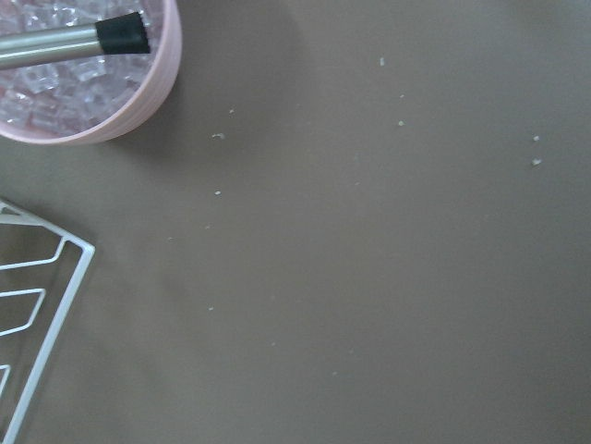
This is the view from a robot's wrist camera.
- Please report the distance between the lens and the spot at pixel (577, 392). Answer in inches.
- roughly 13.9 inches
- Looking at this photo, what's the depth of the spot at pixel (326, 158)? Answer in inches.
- roughly 15.5 inches
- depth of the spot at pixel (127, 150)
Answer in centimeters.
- roughly 42.3 centimeters
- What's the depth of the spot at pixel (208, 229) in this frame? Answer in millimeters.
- roughly 407 millimeters
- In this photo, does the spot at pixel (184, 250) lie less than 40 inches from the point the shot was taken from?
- yes
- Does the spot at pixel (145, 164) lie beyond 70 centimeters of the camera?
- no
